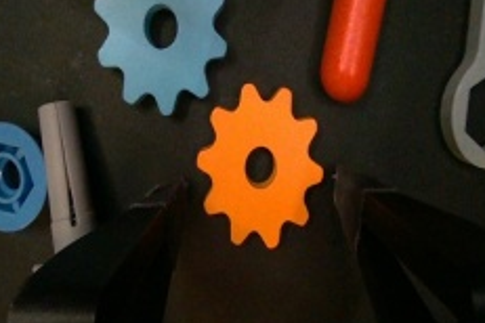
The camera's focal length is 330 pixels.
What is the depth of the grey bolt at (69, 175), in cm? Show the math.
Physical span ≈ 1.4 cm
Opposite edges: (47, 178), (84, 174)
Span in pixels = √((84 - 47)² + (178 - 174)²) = 37 px
Distance = focal length × physical span / span in pixels = 330 × 1.4 / 37 = 12.5 cm
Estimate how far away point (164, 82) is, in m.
0.14
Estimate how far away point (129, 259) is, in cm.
8.7
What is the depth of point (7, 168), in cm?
14.0
